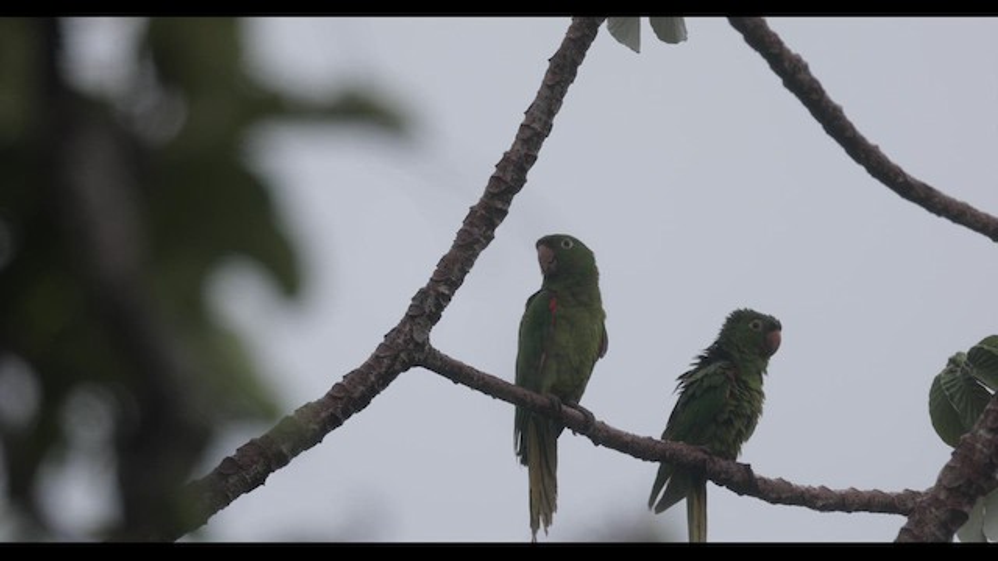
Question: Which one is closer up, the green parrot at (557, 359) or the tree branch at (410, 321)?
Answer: tree branch

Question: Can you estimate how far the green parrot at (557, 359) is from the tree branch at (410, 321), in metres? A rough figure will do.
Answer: 0.34

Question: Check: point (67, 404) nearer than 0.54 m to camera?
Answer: no

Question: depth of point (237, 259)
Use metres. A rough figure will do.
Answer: 0.80

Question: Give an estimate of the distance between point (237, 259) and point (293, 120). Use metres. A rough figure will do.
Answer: 0.07

